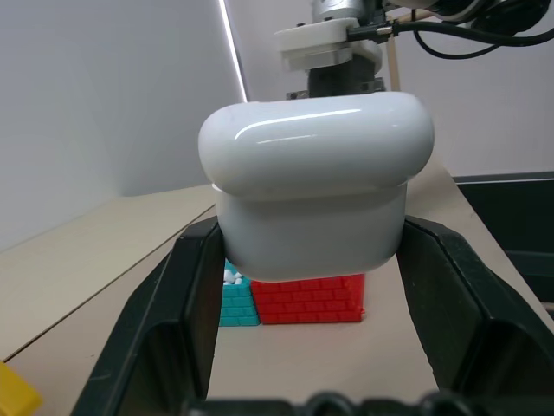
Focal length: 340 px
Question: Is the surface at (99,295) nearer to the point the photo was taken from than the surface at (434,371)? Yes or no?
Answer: no

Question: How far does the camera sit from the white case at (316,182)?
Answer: 7.2 cm

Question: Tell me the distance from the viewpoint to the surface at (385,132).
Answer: 6.9 cm

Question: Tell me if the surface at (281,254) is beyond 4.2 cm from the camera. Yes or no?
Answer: yes

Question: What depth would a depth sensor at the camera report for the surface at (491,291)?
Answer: 6.1 cm

